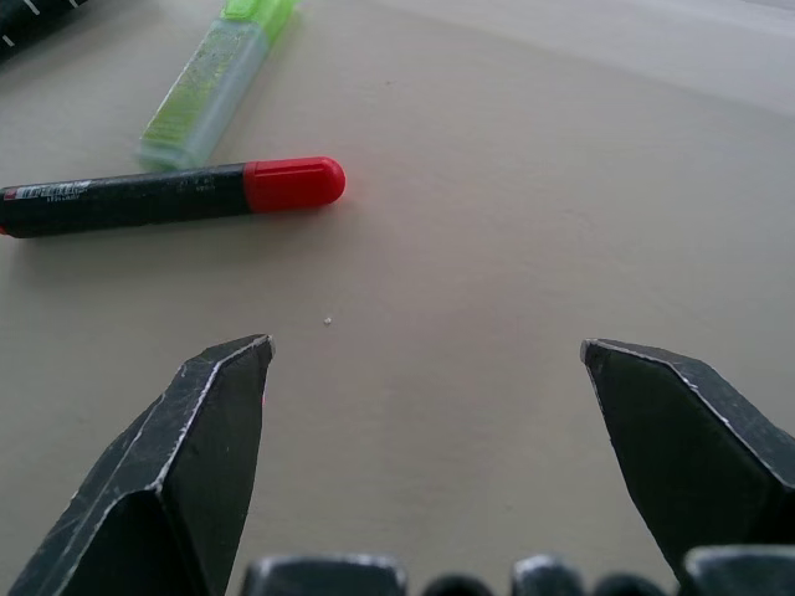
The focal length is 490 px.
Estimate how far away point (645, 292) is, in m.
0.160
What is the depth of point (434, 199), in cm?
18.4
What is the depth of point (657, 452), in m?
0.075
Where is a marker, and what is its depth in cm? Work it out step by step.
Pixel: (160, 196)
Opposite edges: (169, 172), (174, 222)
Span in the image = √((174 - 169)² + (222 - 172)²) = 50 px
Actual span ≈ 1.8 cm
Depth = focal length · actual span / span in the image = 490 · 1.8 / 50 = 17.6 cm
